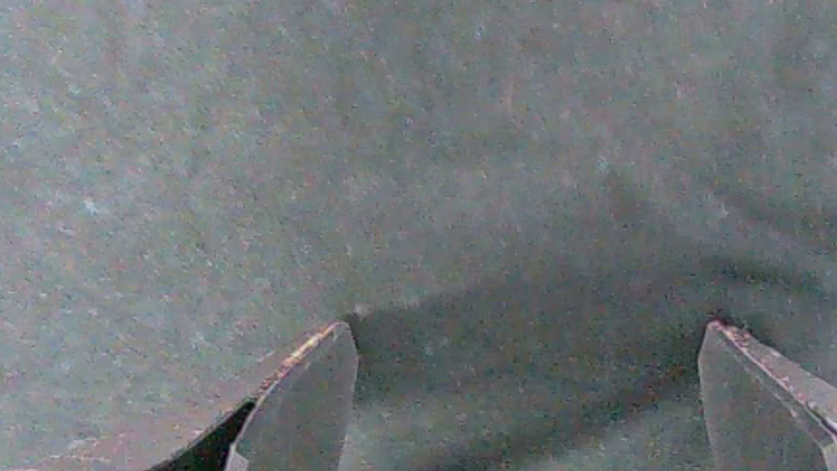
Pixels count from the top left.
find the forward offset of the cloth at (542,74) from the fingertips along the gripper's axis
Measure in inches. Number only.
1.3
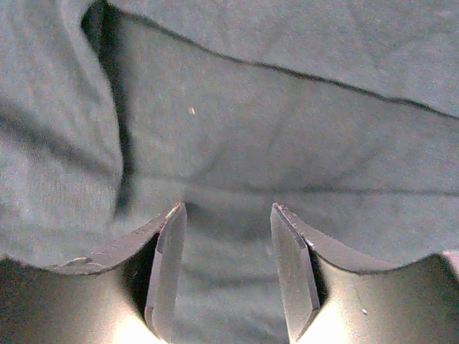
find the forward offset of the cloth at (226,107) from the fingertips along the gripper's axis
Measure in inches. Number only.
1.6
